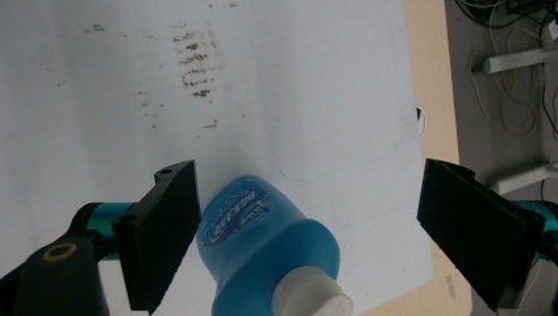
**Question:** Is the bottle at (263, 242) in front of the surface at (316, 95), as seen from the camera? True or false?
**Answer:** true

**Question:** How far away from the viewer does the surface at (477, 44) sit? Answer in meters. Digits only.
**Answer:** 1.387

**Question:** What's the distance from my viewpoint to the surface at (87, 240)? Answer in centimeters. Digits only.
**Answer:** 6.1

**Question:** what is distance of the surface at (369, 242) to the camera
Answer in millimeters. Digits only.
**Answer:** 372

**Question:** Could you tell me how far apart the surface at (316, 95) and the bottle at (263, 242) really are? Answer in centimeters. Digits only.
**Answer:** 21.4

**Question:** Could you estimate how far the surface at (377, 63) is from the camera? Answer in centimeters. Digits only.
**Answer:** 34.9

